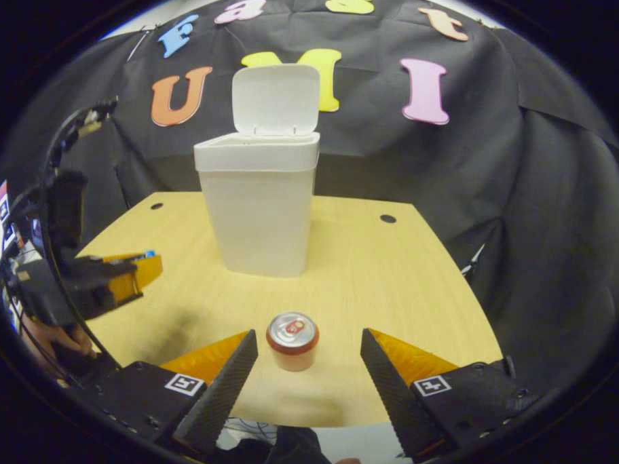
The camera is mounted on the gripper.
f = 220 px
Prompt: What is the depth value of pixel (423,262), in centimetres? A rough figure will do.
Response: ~48 centimetres

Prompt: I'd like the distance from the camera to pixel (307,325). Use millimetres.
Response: ~218 millimetres

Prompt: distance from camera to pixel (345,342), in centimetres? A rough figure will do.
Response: ~31 centimetres

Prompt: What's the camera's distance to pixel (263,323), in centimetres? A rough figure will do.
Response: ~33 centimetres

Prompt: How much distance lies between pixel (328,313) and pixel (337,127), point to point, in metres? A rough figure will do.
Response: ~0.62 metres

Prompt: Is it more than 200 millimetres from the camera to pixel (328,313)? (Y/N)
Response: Y

